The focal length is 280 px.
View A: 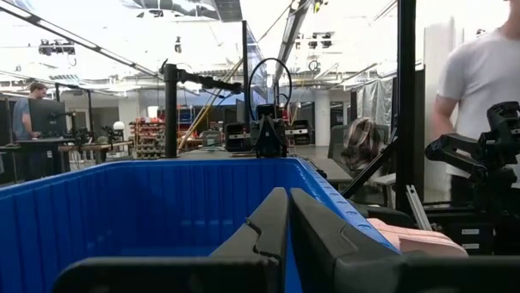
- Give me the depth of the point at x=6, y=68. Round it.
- 4.8 m
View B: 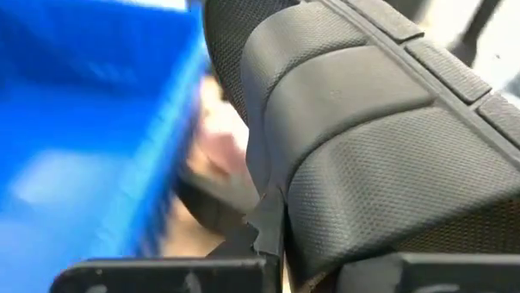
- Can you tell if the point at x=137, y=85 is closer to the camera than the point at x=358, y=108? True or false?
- false
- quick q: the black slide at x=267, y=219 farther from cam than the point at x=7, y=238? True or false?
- false
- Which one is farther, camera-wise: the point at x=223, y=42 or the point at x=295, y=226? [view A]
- the point at x=223, y=42
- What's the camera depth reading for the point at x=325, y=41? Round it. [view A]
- 4.9 m
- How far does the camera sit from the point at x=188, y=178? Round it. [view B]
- 0.3 m
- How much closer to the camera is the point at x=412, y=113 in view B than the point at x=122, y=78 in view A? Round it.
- 5.1 m
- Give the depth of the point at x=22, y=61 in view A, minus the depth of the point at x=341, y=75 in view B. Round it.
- 4.8 m
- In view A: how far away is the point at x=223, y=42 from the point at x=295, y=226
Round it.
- 5.3 m
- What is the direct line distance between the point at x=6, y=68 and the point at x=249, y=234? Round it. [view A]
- 6.5 m
